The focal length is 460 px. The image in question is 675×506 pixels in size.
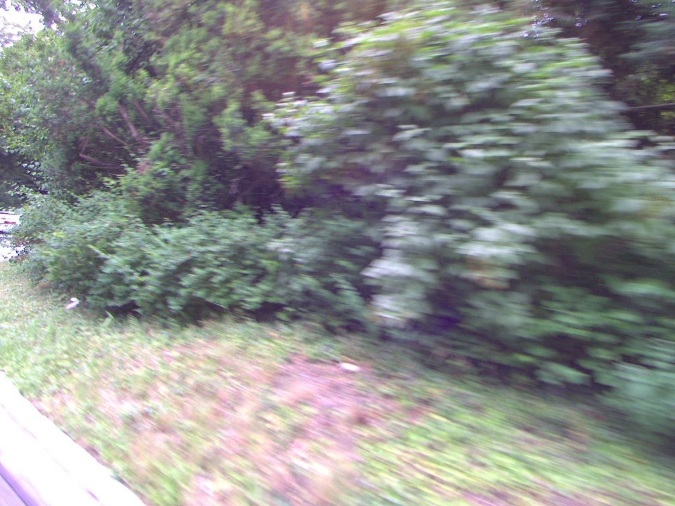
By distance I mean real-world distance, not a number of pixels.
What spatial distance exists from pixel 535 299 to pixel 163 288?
10.8 feet

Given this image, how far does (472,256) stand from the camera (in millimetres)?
2448

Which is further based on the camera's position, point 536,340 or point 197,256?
point 197,256

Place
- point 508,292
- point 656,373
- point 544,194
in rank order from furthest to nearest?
point 656,373 > point 508,292 > point 544,194

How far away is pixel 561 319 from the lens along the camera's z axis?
2433 mm

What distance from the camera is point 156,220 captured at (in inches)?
224

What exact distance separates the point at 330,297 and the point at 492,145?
209 centimetres

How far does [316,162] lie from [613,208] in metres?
2.11

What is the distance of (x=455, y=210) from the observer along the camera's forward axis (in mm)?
2765

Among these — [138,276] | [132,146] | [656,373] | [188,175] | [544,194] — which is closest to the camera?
[544,194]

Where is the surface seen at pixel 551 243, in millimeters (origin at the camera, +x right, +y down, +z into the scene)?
(1194, -53, 2444)

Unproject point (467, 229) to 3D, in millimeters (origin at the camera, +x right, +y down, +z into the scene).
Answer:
(749, -130, 2575)

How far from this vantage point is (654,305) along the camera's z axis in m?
2.31

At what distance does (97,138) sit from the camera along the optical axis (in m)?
5.96

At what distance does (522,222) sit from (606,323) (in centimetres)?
73

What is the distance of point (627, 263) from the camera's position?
304 cm

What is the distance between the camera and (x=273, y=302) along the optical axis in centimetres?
402

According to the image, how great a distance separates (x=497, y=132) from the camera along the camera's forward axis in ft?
8.45

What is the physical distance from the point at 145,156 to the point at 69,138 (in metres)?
1.39

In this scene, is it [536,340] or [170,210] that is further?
[170,210]

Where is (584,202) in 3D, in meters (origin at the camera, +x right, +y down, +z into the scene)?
(1.47, -0.29, 2.60)

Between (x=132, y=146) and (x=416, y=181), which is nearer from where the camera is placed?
(x=416, y=181)

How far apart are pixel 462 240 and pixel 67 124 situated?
6.54 metres
